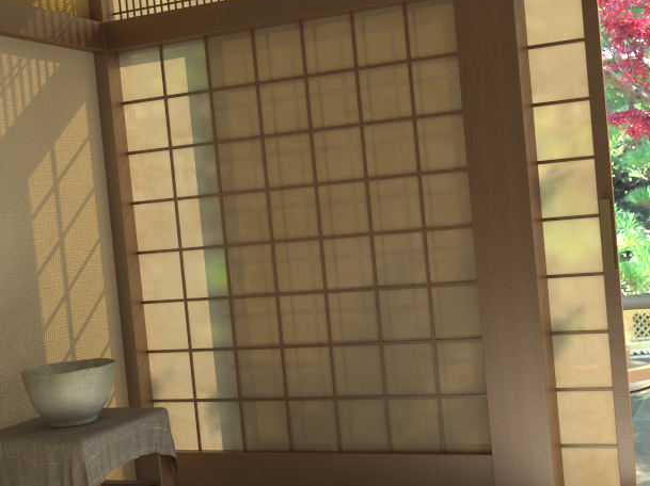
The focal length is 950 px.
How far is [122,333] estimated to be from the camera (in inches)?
189

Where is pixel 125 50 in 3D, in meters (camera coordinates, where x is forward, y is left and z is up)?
(4.77, 0.98, 0.95)

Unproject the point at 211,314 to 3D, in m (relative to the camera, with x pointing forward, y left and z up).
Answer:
(4.68, 0.55, -0.35)

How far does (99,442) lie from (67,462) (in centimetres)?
13

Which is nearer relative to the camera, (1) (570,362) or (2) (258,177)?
(1) (570,362)

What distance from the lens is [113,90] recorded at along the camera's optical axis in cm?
477

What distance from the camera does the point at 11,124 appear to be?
167 inches

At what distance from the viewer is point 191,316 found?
4.74 meters

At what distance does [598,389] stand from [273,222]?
167cm

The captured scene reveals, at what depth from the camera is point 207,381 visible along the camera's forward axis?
4.72 meters

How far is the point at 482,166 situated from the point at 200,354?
5.67 ft

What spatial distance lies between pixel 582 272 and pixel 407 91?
1107mm

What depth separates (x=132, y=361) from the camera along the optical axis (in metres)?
4.79

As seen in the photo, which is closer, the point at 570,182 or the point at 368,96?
the point at 570,182

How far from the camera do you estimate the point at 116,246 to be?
4.79 meters

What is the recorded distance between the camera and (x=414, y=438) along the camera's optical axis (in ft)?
14.0

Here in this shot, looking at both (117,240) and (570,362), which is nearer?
(570,362)

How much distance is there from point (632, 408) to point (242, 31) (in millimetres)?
3521

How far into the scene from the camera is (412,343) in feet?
13.9

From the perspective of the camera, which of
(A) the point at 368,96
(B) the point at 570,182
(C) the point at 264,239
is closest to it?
(B) the point at 570,182

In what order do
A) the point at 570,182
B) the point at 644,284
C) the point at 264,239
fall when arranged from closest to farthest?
the point at 570,182 → the point at 264,239 → the point at 644,284

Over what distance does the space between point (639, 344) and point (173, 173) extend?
6.55 meters

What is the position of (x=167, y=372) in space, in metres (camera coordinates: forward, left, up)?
(4.82, 0.78, -0.65)
